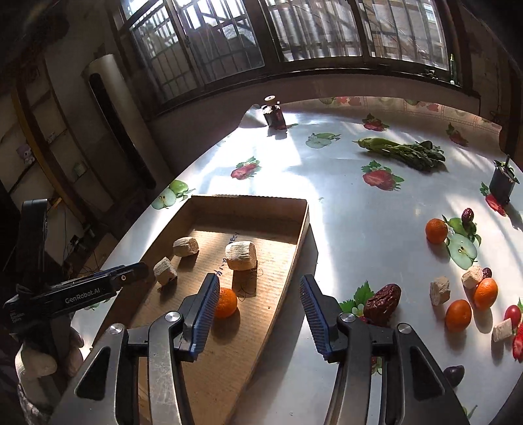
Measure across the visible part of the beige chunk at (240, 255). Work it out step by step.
Real size ≈ 3.4 cm
Endpoints: (239, 241), (242, 270)
Size in pixels = sqrt((242 - 239)^2 + (270 - 241)^2) = 29 px
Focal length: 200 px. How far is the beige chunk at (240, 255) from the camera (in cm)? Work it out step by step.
Distance = focal length * real size / size in pixels = 200 * 3.4 / 29 = 23.4 cm
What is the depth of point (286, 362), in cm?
15.3
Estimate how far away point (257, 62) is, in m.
1.107
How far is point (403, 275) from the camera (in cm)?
17.2
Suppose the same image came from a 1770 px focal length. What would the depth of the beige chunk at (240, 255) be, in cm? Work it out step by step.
Distance = focal length * real size / size in pixels = 1770 * 3.4 / 29 = 207.5 cm
